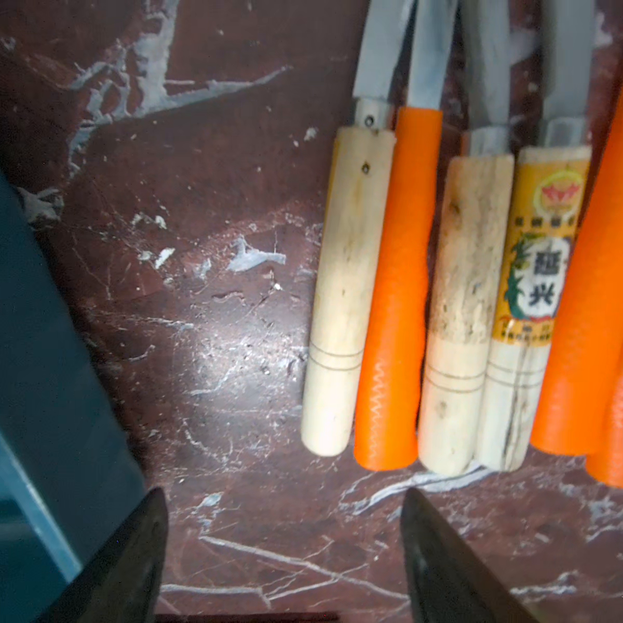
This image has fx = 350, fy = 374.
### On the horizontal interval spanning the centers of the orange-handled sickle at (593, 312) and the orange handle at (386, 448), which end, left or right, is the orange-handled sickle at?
right

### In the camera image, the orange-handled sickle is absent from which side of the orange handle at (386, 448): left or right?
left

